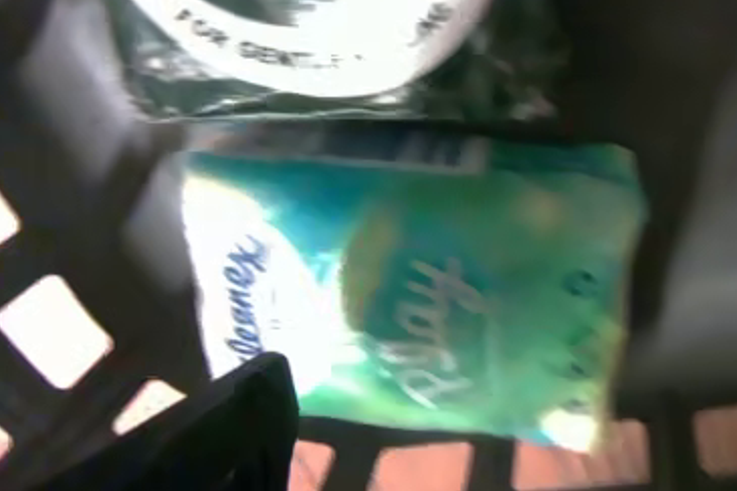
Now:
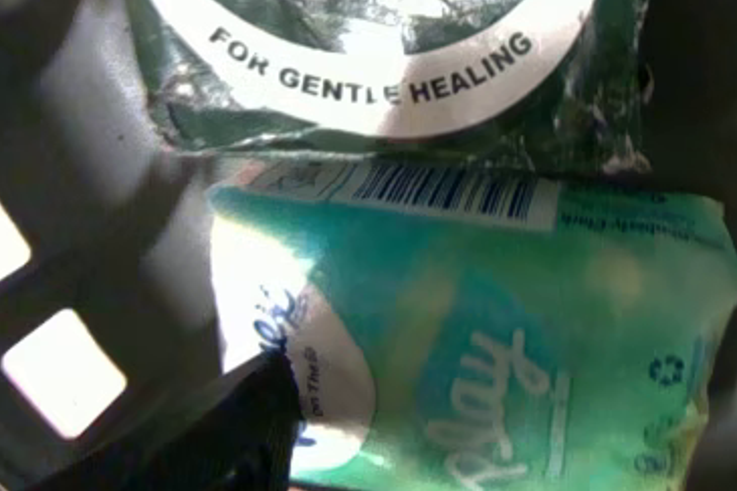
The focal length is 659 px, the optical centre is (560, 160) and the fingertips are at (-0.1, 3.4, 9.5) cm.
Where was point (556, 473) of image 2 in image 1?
[495, 384]
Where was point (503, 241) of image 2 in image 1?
[440, 184]
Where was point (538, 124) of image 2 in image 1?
[461, 80]
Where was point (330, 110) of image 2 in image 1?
[283, 76]
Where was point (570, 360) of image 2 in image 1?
[500, 281]
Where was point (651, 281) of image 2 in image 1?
[564, 211]
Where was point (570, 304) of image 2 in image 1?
[497, 233]
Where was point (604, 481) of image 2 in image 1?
[538, 390]
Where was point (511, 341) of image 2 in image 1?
[447, 267]
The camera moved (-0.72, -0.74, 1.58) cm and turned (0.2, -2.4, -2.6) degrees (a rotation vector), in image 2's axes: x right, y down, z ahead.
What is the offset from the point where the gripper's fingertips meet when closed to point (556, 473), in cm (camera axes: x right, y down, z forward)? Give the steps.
Match in image 1: (495, 384)
Lens distortion: small
Corrected for the turn = (495, 384) rotated by (-0.2, 2.4, 2.6) degrees = (513, 383)
Disparity in y = 383 − 473 = -90 px
Pixels from centre = 383 − 160 = 223 px
Depth = (focal length × move down − pixels from centre × move ahead) ÷ disparity = (659 × (-0.74) − 223 × 1.58) ÷ (-90) = (-487.66 − 352.34) ÷ (-90) = -840 ÷ (-90) = 9.3 cm
Right of the camera = (x − centre x) × depth ÷ focal length = (556 − 560) × 9.3 ÷ 659 = -0.1 cm
Down from the camera = (y − centre y) × depth ÷ focal length = (473 − 160) × 9.3 ÷ 659 = 4.4 cm
Offset = (right, down, depth) − fingertips = (-0.1, 4.4, 9.3) − (-0.1, 3.4, 9.5) = (0.0, 1.0, -0.2) cm
Between the fingers? yes
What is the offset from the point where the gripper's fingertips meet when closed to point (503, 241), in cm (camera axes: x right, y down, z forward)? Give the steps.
Match in image 1: (440, 184)
Lens distortion: small
Corrected for the turn = (440, 184) rotated by (-0.2, 2.4, 2.6) degrees = (467, 181)
Disparity in y = 181 − 241 = -60 px
Pixels from centre = 181 − 160 = 21 px
Depth = (focal length × move down − pixels from centre × move ahead) ÷ disparity = (659 × (-0.74) − 21 × 1.58) ÷ (-60) = (-487.66 − 33.18) ÷ (-60) = -520.84 ÷ (-60) = 8.7 cm
Right of the camera = (x − centre x) × depth ÷ focal length = (503 − 560) × 8.7 ÷ 659 = -0.8 cm
Down from the camera = (y − centre y) × depth ÷ focal length = (241 − 160) × 8.7 ÷ 659 = 1.1 cm
Offset = (right, down, depth) − fingertips = (-0.8, 1.1, 8.7) − (-0.1, 3.4, 9.5) = (-0.7, -2.3, -0.8) cm
Between the fingers? no
